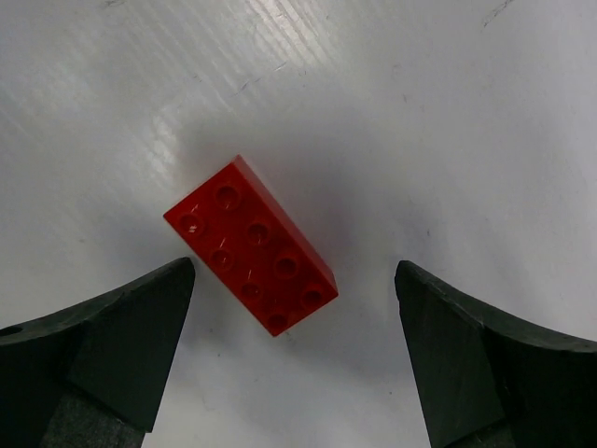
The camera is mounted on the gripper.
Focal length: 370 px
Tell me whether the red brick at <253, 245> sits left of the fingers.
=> yes
